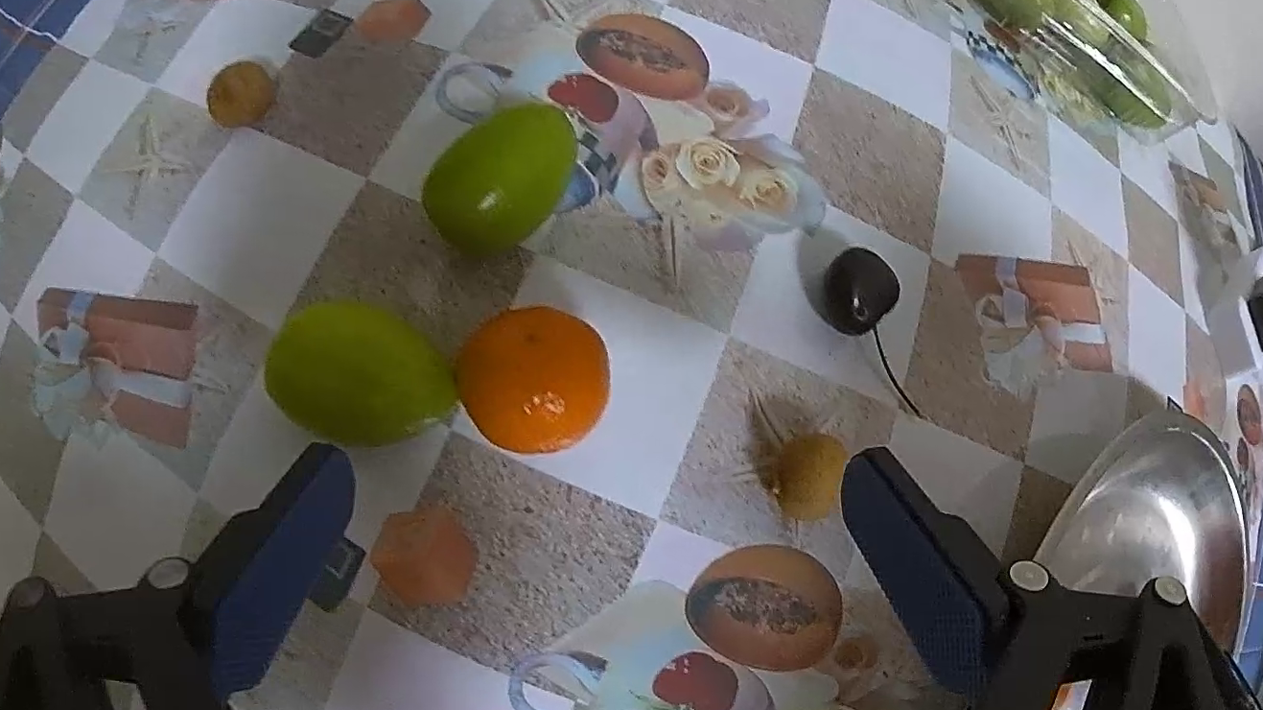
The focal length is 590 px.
1. What does the orange at pixel (531,377) measure across? Use millimetres.
39
2. How far is the round green fruit at pixel (350,372) away from the orange at pixel (531,377)? Use millimetres.
47
3. The round green fruit at pixel (350,372) — depth? Use millimetres.
141
